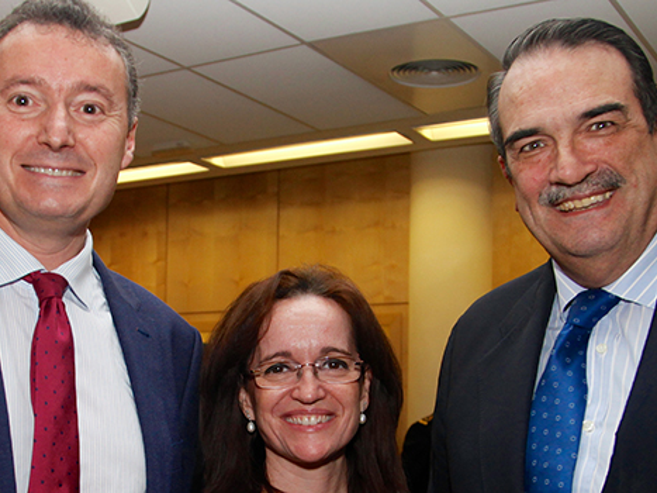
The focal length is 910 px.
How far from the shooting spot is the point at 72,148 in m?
1.61

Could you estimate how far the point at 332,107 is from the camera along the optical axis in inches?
241

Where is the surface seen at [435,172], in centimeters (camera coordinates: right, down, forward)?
(84, -58, 715)

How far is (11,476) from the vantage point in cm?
143

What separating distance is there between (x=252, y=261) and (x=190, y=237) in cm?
75

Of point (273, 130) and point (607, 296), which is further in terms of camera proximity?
point (273, 130)

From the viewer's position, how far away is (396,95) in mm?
5805

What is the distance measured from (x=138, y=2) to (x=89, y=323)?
2.86 m

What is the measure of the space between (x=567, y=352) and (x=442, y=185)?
18.1ft

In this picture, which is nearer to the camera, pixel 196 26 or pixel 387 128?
pixel 196 26

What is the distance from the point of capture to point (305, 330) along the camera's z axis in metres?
2.16

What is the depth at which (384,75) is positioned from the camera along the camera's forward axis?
5415 millimetres

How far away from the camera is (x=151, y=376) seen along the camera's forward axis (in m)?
1.74

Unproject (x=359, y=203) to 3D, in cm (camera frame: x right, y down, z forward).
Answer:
(26, -36, 771)

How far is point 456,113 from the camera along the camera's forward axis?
6.21 metres

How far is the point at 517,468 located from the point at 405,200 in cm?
594

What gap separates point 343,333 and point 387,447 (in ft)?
1.06

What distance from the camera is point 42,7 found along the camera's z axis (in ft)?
5.44

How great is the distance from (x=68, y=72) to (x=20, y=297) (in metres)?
0.42

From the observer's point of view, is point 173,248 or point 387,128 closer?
point 387,128

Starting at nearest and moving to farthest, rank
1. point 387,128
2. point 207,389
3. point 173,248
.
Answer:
point 207,389, point 387,128, point 173,248

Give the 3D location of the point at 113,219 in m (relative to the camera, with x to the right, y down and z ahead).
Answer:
(-2.14, -0.27, 8.95)

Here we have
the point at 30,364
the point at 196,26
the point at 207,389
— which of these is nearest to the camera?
the point at 30,364
